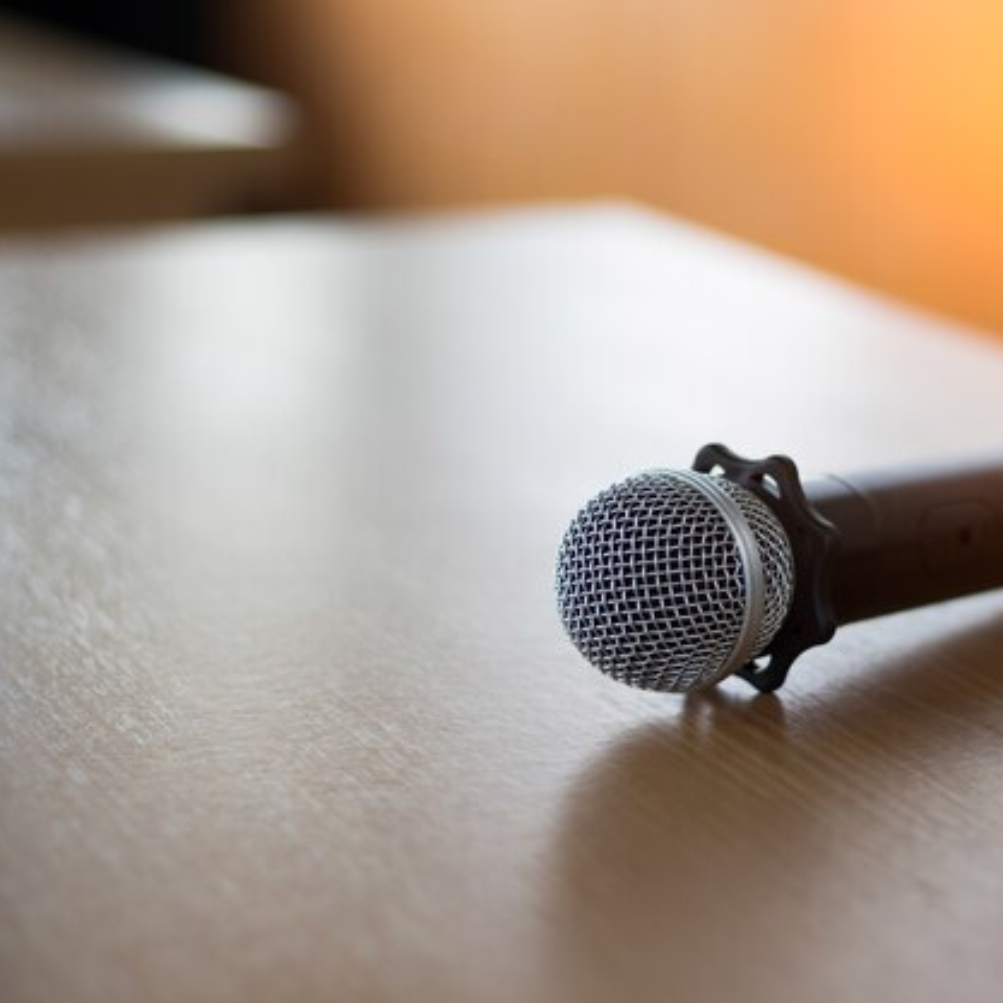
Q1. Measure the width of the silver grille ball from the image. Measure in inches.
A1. It's about 2.1 inches across.

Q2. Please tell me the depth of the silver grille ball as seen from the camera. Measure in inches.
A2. Looks like 29.5 inches.

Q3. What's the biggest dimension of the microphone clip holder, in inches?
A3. Somewhere around 2.2 inches.

